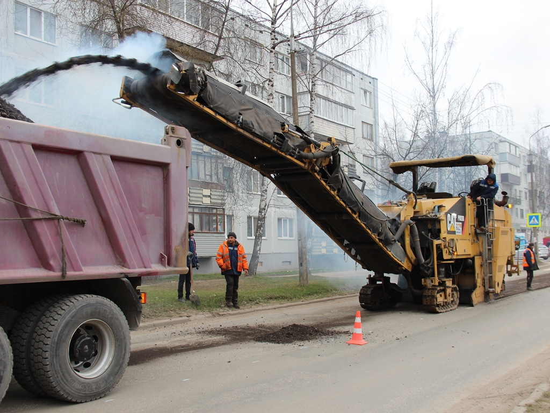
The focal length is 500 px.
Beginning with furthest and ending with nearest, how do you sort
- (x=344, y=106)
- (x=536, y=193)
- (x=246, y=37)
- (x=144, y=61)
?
1. (x=536, y=193)
2. (x=344, y=106)
3. (x=246, y=37)
4. (x=144, y=61)

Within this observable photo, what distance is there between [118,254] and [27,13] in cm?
1408

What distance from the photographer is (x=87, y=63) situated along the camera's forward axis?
6417 mm

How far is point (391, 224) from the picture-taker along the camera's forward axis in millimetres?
10506

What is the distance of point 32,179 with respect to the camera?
15.1ft

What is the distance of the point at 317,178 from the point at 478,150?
20.3 metres

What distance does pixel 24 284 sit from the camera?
4894 mm

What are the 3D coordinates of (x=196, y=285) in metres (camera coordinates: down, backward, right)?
(2.52, -16.03, -2.48)

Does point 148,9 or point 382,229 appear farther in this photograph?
point 148,9

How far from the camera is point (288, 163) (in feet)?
26.7

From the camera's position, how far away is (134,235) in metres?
5.45

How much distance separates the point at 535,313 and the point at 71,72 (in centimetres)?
1018

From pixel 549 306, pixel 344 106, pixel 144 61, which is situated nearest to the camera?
pixel 144 61

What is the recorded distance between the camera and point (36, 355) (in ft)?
15.2

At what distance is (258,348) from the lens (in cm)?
748

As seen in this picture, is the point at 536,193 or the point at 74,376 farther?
the point at 536,193

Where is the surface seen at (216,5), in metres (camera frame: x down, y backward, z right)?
(-5.88, -14.73, -1.72)

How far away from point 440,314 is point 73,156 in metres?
8.42

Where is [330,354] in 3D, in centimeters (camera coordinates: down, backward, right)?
(208, -704, 78)

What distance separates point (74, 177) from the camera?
4.96 meters

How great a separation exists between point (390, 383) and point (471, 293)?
23.3ft

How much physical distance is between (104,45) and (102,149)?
25.7 ft

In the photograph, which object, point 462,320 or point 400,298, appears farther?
point 400,298
